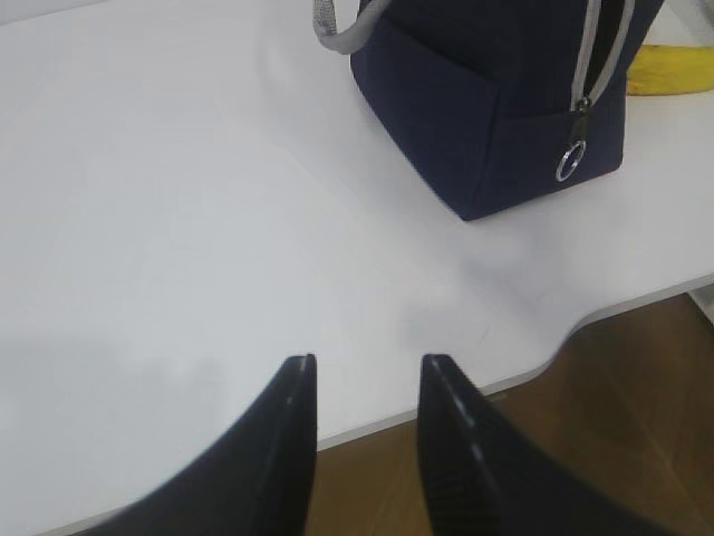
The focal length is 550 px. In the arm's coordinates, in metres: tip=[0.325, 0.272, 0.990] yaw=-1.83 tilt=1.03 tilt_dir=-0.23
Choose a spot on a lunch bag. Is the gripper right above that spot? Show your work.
Lunch bag: at (491, 99)
Going straight down, the gripper lands: below the image
Error right in the image ~ 0.073 m
Error up in the image ~ 0.229 m
Image right, in the arm's axes = (cos(yaw), sin(yaw)) = (cos(-1.83), sin(-1.83)) = (-0.256, -0.967)
Image up, in the arm's axes = (-sin(yaw), cos(yaw)) = (0.967, -0.256)
Move = error right * image right + error up * image up = 0.073 * (-0.256, -0.967) + 0.229 * (0.967, -0.256) = (0.203, -0.129) m
Target = tip + move = (0.325, 0.272) + (0.203, -0.129) = (0.528, 0.143) m
Length of the move = sqrt(0.203**2 + (-0.129)**2) = 0.241 m
Lined up (within 0.02 m)? 0.241 >= 0.02, so no
